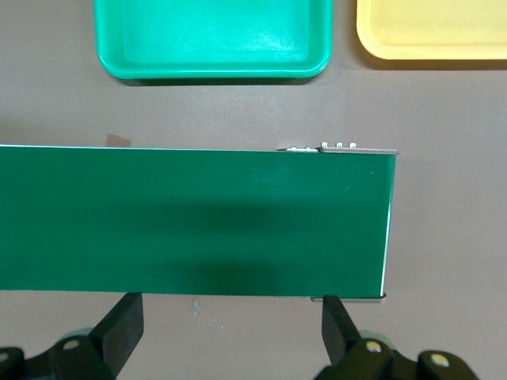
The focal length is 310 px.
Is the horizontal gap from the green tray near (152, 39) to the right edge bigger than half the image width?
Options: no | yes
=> yes
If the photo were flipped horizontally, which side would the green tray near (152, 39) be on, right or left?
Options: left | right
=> right
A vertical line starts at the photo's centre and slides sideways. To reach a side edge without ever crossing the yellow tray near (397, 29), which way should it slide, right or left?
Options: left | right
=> left
